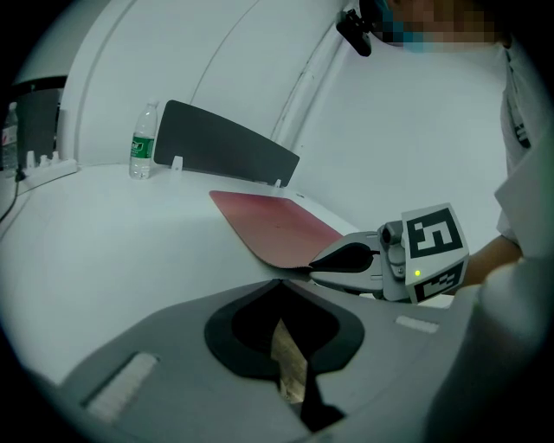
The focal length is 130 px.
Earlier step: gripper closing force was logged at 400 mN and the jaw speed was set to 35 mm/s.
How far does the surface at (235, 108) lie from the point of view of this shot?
52.2 cm

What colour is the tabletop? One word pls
White

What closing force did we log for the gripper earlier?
The gripper closing force was logged at 400 mN.

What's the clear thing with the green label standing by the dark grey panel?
It's a plastic drink bottle.

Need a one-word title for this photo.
Workbench

